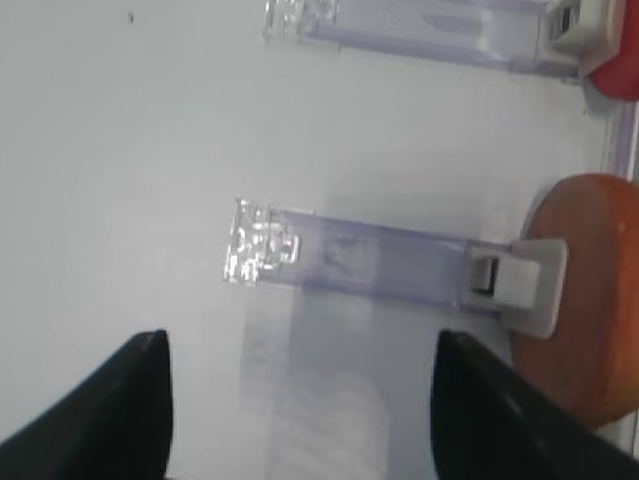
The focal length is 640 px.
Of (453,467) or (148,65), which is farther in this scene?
(148,65)

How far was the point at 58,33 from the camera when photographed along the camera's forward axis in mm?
292

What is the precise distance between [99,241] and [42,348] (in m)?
0.053

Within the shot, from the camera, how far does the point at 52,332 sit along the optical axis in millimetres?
290

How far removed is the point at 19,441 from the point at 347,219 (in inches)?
8.85

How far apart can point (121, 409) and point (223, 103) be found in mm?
222

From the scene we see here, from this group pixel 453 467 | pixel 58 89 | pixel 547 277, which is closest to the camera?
pixel 453 467

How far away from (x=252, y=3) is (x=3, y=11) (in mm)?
115

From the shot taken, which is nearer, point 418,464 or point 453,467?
point 453,467

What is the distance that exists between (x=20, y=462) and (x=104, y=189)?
0.231 metres

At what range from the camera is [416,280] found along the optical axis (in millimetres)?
297

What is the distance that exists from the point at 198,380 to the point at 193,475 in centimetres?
4.1

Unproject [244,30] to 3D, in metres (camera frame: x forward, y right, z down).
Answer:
(0.296, -0.035, -0.097)

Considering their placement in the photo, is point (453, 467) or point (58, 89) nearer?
point (453, 467)

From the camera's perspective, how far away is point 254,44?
0.296 metres

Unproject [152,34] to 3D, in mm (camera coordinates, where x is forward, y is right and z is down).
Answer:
(294, -78, -95)

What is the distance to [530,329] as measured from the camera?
0.835ft

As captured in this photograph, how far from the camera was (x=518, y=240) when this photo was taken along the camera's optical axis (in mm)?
290

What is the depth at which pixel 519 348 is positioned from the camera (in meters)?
0.269

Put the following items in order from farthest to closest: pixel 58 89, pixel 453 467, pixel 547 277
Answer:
1. pixel 58 89
2. pixel 547 277
3. pixel 453 467

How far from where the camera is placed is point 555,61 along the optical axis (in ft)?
0.977

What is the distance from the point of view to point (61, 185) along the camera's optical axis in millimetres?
291

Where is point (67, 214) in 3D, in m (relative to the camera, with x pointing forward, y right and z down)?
(0.291, -0.115, -0.012)
